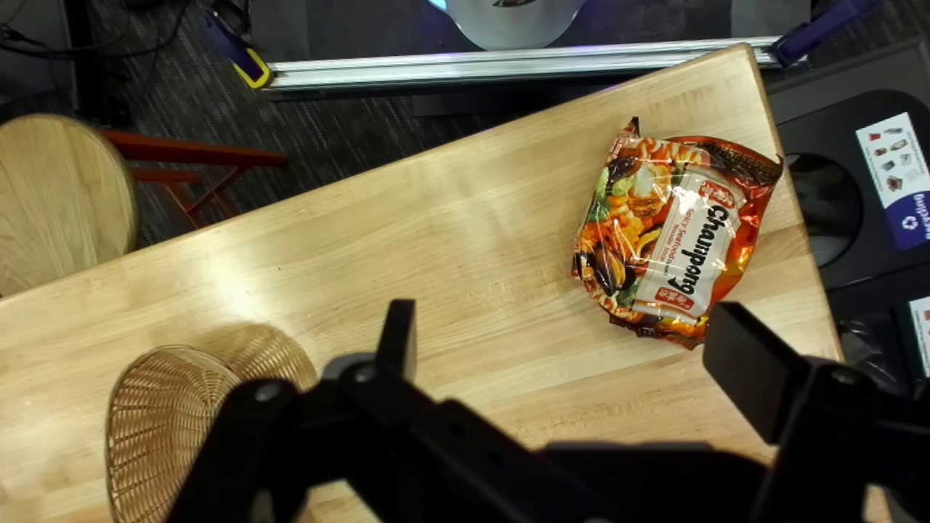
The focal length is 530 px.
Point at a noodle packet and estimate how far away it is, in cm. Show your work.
Position in the image: (683, 191)
Endpoints: (632, 329), (705, 137)
Size in pixels = sqrt((705 - 632)^2 + (329 - 137)^2) = 205 px
Actual size: about 16.1 cm
Depth = focal length * actual size / size in pixels = 530 * 16.1 / 205 = 41.6 cm
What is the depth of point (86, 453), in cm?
55.0
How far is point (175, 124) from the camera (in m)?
1.491
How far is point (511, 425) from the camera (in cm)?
48.7
